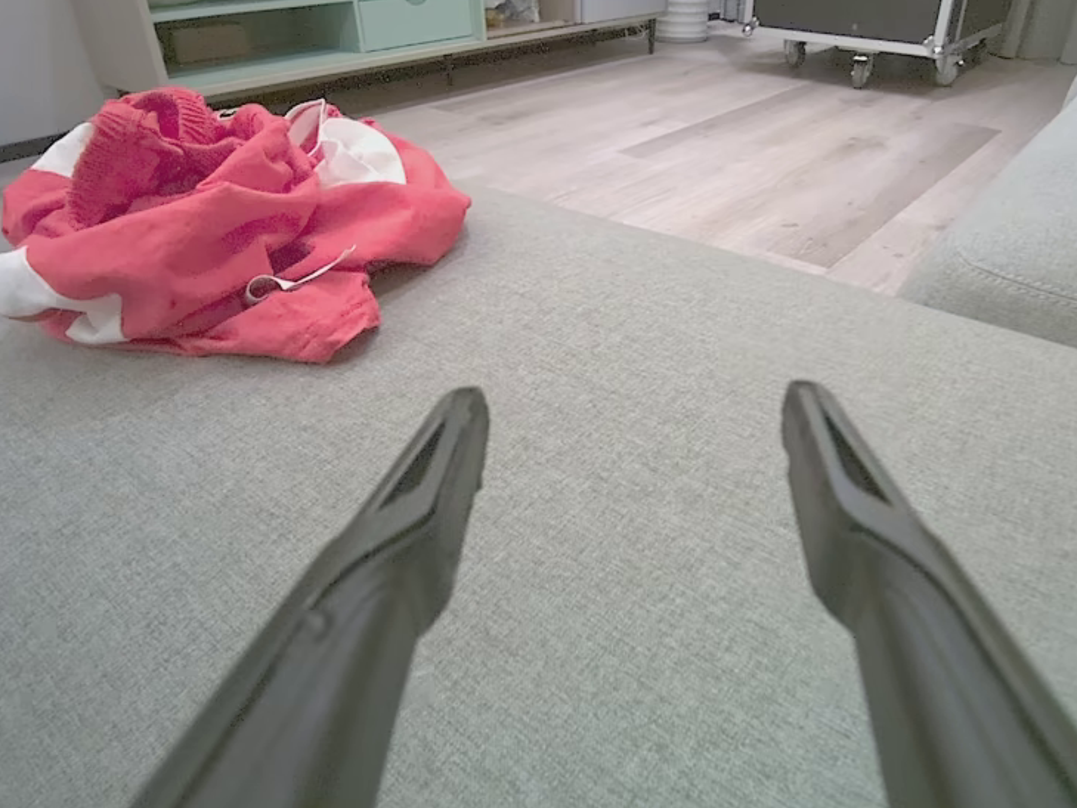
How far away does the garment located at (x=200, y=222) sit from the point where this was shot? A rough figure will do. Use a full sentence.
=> From where the picture was taken, the garment located at (x=200, y=222) is about 0.30 m away.
